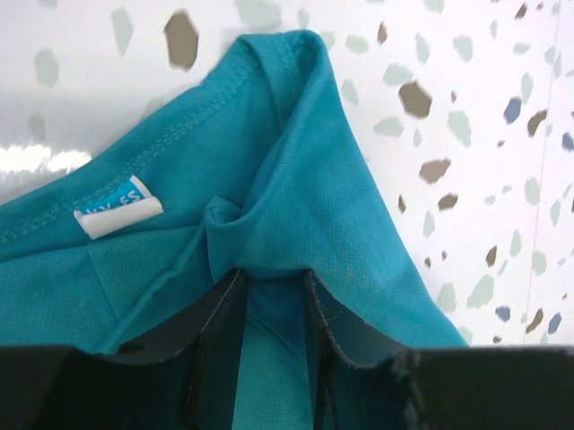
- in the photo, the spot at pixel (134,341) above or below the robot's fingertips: below
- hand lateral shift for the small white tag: left by 5 cm
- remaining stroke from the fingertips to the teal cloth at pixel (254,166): 3 cm
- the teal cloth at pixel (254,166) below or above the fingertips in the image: above
